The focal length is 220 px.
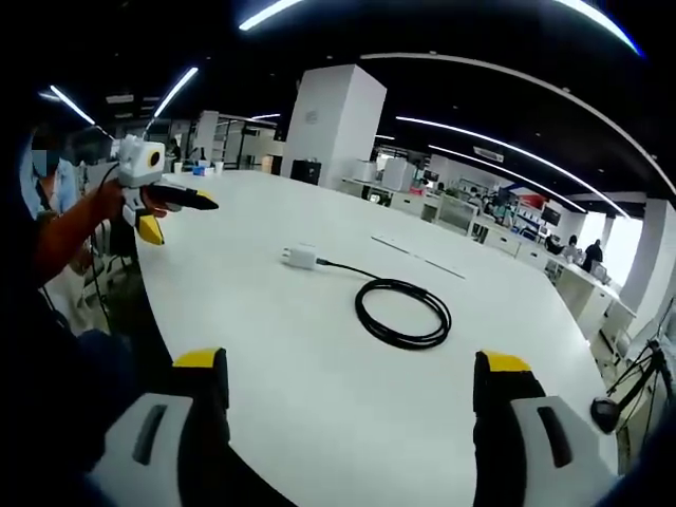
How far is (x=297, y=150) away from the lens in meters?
3.081

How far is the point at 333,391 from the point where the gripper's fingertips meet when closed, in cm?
10.1

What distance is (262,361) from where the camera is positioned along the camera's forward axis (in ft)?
0.667

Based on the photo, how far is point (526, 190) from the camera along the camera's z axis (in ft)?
15.989

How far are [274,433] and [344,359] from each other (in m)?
0.118

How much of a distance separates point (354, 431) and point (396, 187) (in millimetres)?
2643

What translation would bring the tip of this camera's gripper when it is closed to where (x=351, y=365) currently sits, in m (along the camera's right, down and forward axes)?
(-0.008, 0.061, 0.099)

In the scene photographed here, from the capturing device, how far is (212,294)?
274 millimetres

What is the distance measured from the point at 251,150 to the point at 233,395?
23.401 feet

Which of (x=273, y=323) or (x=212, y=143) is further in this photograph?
(x=212, y=143)

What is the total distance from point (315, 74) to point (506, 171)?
18.108 ft

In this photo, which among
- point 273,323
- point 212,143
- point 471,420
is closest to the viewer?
point 471,420

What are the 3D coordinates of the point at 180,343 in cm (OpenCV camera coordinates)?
(-18.5, 9.3, 18.3)

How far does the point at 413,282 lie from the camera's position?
446mm

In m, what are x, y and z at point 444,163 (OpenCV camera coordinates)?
(2.741, -2.752, 5.595)

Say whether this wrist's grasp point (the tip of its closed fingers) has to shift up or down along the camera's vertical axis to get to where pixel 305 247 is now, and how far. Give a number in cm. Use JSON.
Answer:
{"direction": "up", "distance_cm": 7.6}

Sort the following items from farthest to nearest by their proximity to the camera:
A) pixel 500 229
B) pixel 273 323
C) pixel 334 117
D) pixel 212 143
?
pixel 212 143 > pixel 334 117 > pixel 500 229 > pixel 273 323

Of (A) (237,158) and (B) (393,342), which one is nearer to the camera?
(B) (393,342)

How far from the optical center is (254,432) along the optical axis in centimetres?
13.1

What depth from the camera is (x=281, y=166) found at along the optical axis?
3.301 meters

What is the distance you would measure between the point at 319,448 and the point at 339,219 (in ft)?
2.317

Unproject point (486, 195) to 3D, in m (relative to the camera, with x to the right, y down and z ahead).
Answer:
(3.619, -1.664, 4.925)

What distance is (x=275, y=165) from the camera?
3568mm

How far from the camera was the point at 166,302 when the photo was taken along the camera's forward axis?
0.744 ft

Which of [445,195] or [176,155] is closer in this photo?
[445,195]

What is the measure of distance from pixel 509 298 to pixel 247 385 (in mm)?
605

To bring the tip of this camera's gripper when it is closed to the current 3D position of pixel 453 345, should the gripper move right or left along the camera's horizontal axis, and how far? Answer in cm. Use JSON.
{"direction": "right", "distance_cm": 14.2}
